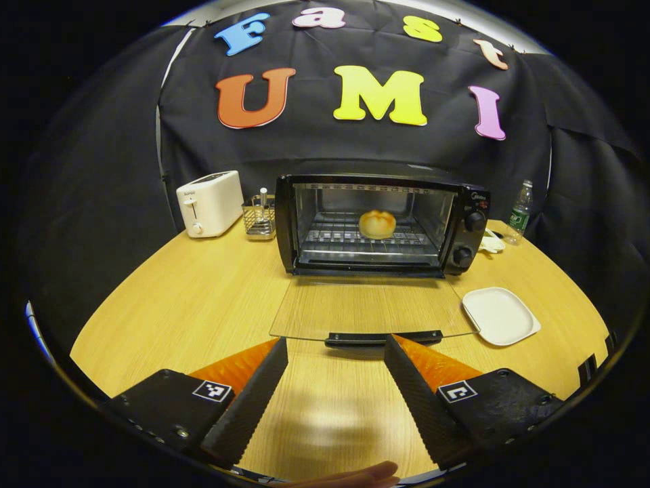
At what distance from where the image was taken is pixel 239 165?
0.706 metres

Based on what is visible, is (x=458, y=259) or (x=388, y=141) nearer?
(x=458, y=259)

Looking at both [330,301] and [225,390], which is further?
[330,301]

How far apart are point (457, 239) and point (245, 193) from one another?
71.6cm

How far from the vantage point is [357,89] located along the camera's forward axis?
562 millimetres

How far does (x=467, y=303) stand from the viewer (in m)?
0.272

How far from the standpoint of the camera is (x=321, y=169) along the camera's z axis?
32.1cm

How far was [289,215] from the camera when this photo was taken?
1.038 feet

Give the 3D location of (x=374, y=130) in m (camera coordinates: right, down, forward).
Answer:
(0.162, -0.440, 0.630)

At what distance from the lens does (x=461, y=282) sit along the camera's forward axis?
1.087ft

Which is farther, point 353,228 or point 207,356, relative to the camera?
point 353,228

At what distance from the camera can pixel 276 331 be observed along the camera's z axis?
0.261m

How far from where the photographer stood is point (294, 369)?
8.23 inches

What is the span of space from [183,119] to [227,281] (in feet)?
2.588

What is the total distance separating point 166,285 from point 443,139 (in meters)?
0.937

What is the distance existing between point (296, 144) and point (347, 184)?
503mm

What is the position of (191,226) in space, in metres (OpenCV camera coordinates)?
(-0.348, -0.054, 0.483)
